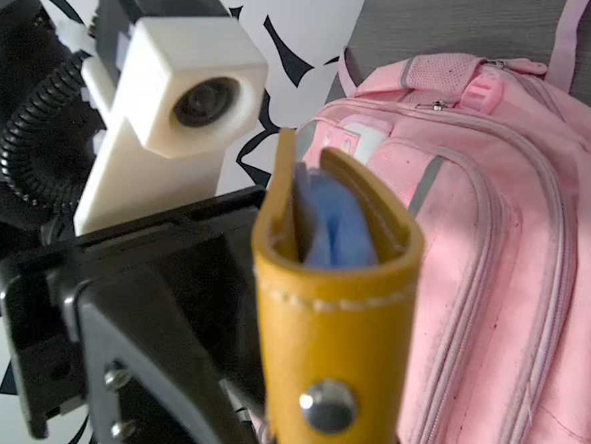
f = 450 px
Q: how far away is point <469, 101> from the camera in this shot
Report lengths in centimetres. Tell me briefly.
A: In this image, the depth of point <469, 101> is roughly 32.6 centimetres.
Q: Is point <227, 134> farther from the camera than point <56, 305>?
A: No
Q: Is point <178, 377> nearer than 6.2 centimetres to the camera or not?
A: No
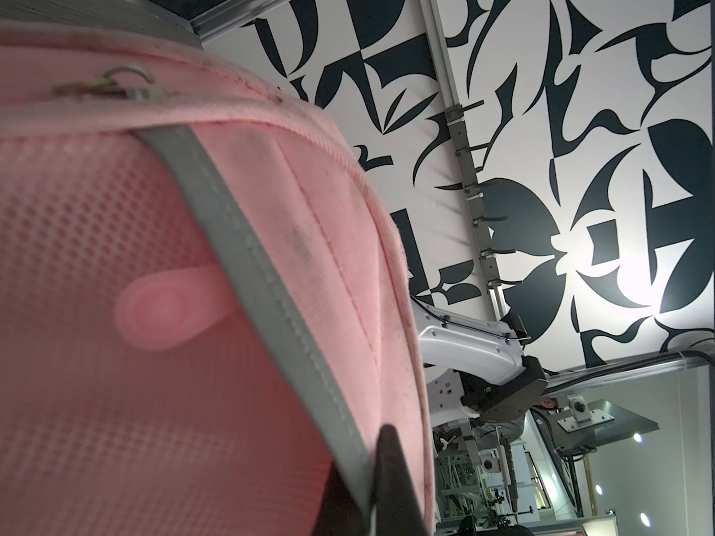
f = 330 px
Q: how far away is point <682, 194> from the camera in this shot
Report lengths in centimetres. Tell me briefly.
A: In this image, the depth of point <682, 194> is roughly 67.8 centimetres.
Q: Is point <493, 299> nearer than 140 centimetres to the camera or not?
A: Yes
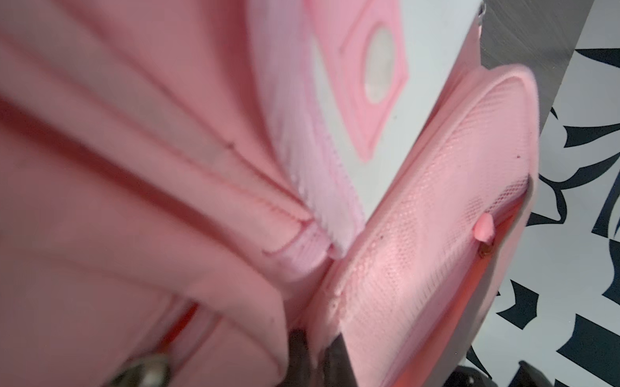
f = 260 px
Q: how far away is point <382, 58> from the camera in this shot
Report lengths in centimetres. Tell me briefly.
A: In this image, the depth of point <382, 58> is roughly 5.9 centimetres.
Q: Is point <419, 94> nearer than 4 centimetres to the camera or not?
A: No
